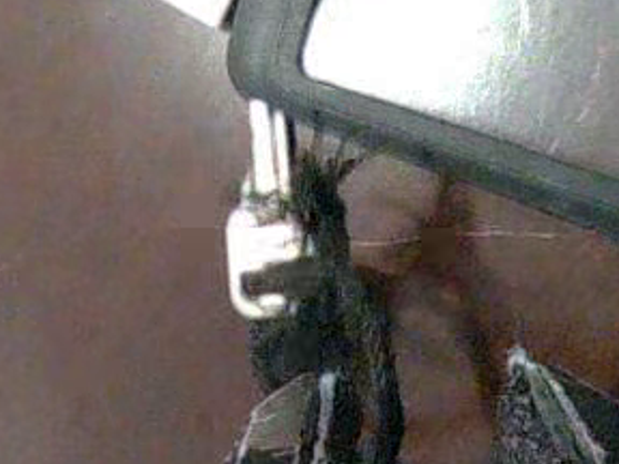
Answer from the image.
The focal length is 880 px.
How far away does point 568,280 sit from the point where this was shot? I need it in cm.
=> Maybe 12.1 cm.
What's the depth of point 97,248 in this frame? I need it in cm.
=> Somewhere near 18.0 cm.
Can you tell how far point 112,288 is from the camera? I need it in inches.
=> The depth is 7.0 in.
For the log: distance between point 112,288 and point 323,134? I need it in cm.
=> About 6.5 cm, straight-line.
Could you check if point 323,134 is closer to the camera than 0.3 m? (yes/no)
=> Yes
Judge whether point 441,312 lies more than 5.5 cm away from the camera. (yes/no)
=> Yes
